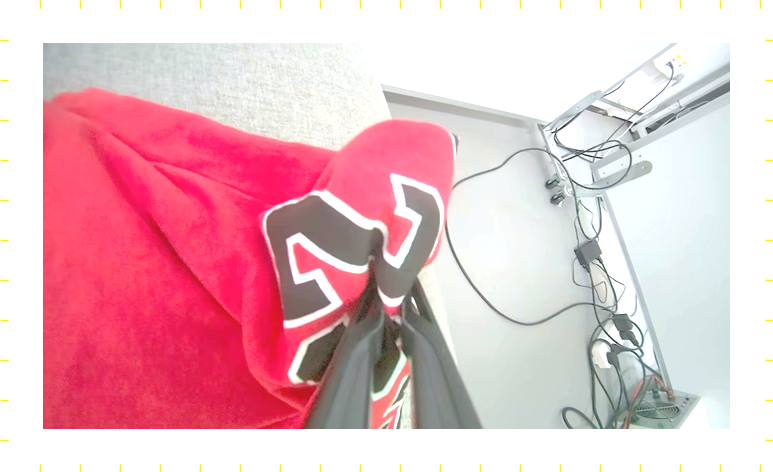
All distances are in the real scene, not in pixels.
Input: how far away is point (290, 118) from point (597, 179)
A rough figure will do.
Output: 1.34 m
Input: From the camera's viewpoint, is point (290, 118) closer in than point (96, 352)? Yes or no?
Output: no
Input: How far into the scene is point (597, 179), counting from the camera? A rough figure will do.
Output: 1.10 m
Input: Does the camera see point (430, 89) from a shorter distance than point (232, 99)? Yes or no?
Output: no
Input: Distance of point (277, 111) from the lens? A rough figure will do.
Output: 0.19 m
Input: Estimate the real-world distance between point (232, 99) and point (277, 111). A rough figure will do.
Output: 0.03 m
